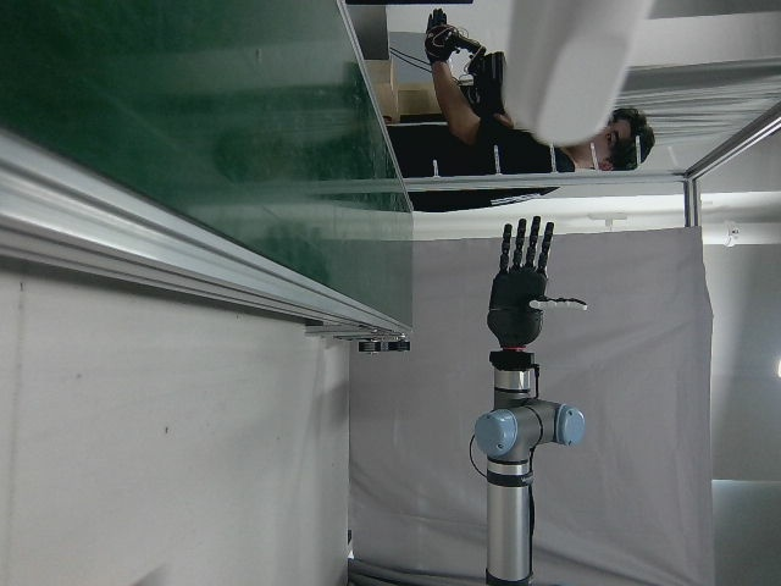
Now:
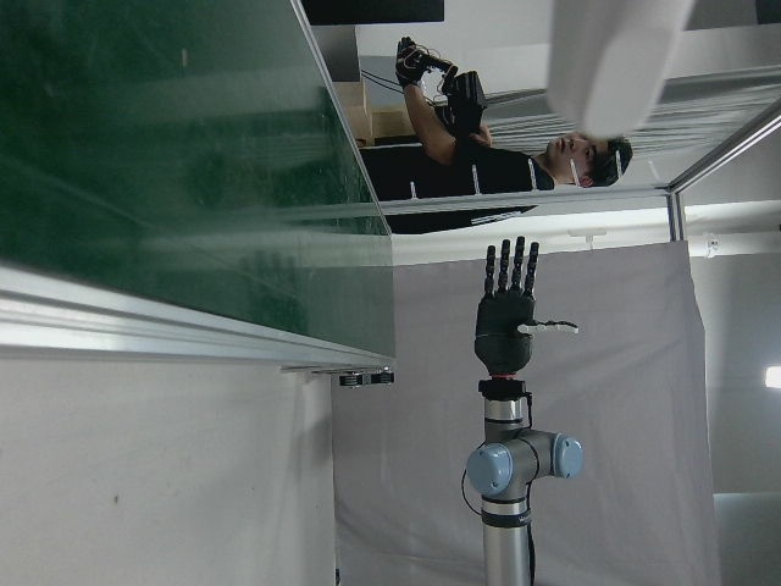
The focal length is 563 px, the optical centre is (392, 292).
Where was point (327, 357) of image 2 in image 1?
[354, 314]
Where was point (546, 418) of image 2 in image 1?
[554, 391]
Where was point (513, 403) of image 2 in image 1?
[521, 374]
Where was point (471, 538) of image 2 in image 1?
[476, 502]
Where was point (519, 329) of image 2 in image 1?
[530, 304]
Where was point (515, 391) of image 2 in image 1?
[524, 362]
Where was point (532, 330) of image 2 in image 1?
[543, 305]
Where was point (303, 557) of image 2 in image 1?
[319, 508]
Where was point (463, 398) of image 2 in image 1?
[474, 370]
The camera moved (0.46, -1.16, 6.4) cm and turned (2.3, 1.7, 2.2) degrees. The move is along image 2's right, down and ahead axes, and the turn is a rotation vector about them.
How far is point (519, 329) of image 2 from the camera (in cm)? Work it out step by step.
Same point in image 1: (530, 304)
Lens distortion: small
Without the rotation = (530, 304) rotated by (-2.3, -1.7, -2.2) degrees = (513, 322)
Disparity in y = 322 − 329 = -7 px, too small to triangulate
Depth by eye ≈ 108.4 cm
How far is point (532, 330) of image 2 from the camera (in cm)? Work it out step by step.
Same point in image 1: (543, 305)
Lens distortion: small
Without the rotation = (543, 305) rotated by (-2.3, -1.7, -2.2) degrees = (526, 322)
Disparity in y = 322 − 330 = -8 px, too small to triangulate
Depth by eye ≈ 108.9 cm
